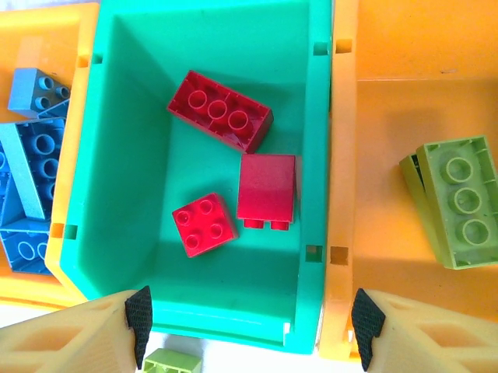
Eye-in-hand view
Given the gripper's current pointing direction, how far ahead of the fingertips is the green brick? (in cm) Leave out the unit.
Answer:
6.6
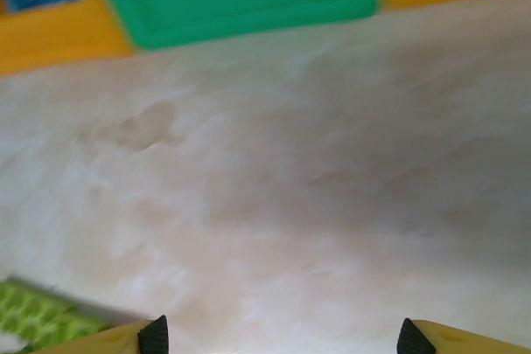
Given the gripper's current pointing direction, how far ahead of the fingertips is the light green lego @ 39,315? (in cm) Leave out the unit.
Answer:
9.8
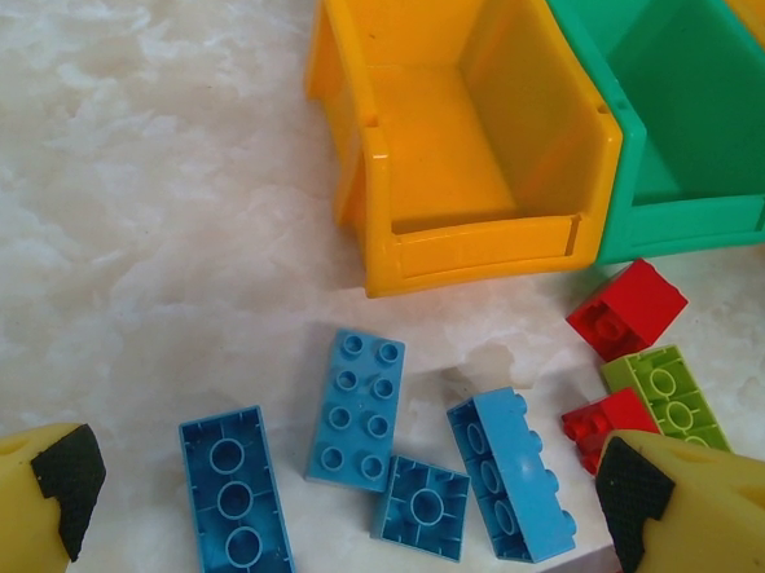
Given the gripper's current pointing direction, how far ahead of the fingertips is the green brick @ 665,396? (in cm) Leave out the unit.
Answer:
11.9
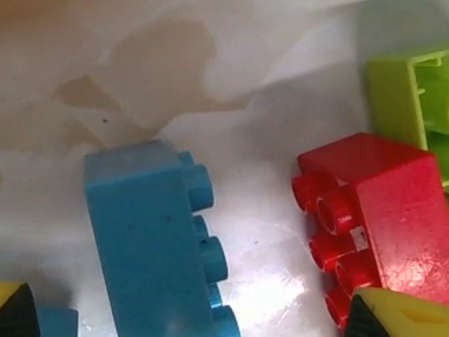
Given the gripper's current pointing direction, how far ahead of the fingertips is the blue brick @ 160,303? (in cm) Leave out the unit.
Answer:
1.0
